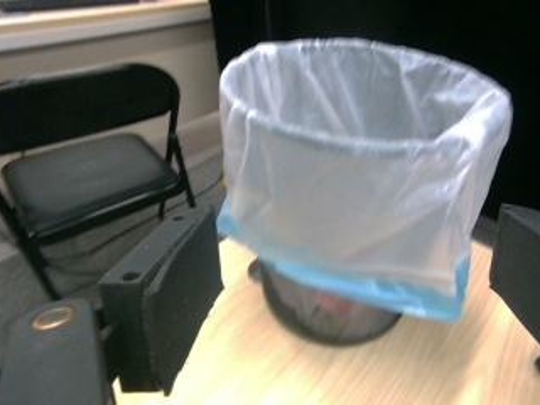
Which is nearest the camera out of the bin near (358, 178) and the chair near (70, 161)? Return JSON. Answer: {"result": "bin"}
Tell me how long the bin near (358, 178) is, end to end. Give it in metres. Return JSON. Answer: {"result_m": 0.330}
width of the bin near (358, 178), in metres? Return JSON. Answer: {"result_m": 0.207}
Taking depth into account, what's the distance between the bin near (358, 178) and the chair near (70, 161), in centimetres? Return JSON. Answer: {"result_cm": 112.3}
